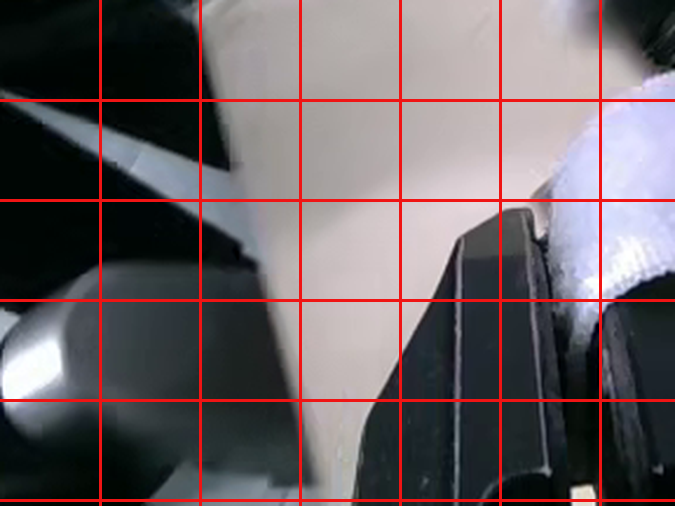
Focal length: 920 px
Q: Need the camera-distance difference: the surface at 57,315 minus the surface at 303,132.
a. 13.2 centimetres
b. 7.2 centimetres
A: a
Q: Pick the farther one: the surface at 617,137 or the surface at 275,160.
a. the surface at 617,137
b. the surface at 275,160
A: b
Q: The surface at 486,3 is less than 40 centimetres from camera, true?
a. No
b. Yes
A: b
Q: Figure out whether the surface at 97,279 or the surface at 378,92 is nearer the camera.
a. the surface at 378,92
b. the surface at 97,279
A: a
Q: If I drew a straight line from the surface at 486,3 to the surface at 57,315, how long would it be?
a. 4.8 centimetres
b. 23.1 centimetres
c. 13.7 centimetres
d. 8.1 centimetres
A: b
